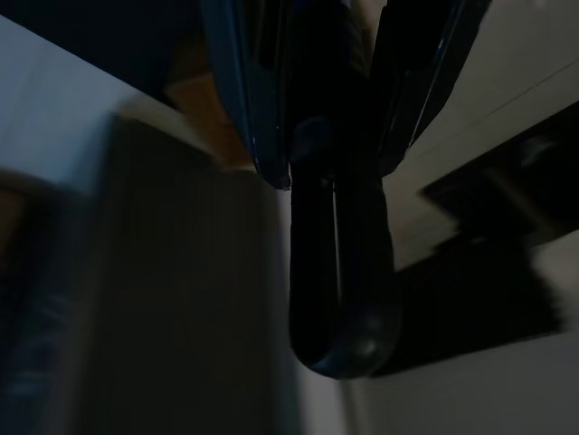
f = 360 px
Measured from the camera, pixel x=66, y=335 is 78.3 cm away.
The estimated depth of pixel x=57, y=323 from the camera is 81.4 cm.
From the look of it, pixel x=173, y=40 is 85.0 cm from the camera.
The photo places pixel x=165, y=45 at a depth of 85.8 cm.
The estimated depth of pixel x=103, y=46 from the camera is 84.5 cm.
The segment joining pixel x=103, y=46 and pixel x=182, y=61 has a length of 21.2 cm.
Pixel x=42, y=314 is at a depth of 88.8 cm.
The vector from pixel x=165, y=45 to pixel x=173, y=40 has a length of 2.5 cm.
